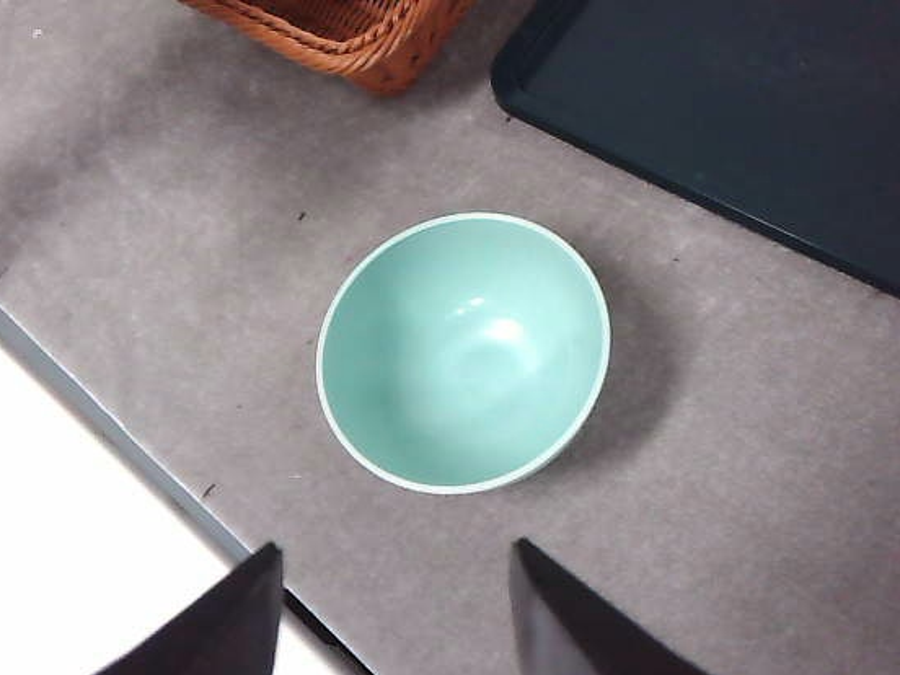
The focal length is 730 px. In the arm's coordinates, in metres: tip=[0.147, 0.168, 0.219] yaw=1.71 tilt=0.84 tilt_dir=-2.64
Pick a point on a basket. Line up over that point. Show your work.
Basket: pixel (374, 41)
Spot straight below the gripper: (574, 646)
Error right in the image: about -0.059 m
Error up in the image: about 0.270 m
Image right, in the arm's axes = (cos(yaw), sin(yaw)) = (cos(1.71), sin(1.71)) = (-0.139, 0.990)
Image up, in the arm's axes = (-sin(yaw), cos(yaw)) = (-0.990, -0.139)
Move = error right * image right + error up * image up = -0.059 * (-0.139, 0.990) + 0.270 * (-0.990, -0.139) = (-0.259, -0.096) m
Goal = tip + move = (0.147, 0.168) + (-0.259, -0.096) = (-0.112, 0.072) m
Distance to move = sqrt((-0.259)^2 + (-0.096)^2) = 0.276 m
Lined up before the move (within 0.02 m)? 0.276 >= 0.02, so no
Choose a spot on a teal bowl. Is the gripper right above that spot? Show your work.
Teal bowl: pixel (465, 343)
Spot straight below the gripper: (574, 646)
Error right in the image: about -0.036 m
Error up in the image: about 0.134 m
Image right, in the arm's axes = (cos(yaw), sin(yaw)) = (cos(1.71), sin(1.71)) = (-0.139, 0.990)
Image up, in the arm's axes = (-sin(yaw), cos(yaw)) = (-0.990, -0.139)
Move = error right * image right + error up * image up = -0.036 * (-0.139, 0.990) + 0.134 * (-0.990, -0.139) = (-0.128, -0.054) m
Goal = tip + move = (0.147, 0.168) + (-0.128, -0.054) = (0.019, 0.114) m
Distance to move = sqrt((-0.128)^2 + (-0.054)^2) = 0.139 m
Lined up (within 0.02 m)? 0.139 >= 0.02, so no
